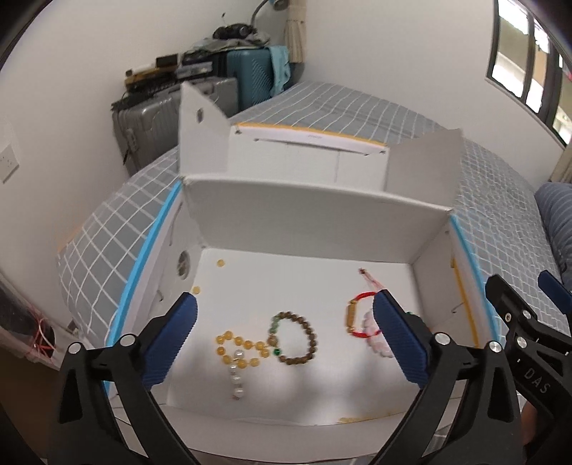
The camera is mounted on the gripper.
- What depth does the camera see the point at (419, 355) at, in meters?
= 0.060
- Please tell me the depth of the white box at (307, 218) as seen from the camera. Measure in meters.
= 0.254
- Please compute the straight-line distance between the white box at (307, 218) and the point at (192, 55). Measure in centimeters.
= 86.3
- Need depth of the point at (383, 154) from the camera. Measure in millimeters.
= 432
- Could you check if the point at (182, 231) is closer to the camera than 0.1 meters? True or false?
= False
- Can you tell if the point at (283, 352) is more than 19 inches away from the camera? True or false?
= False
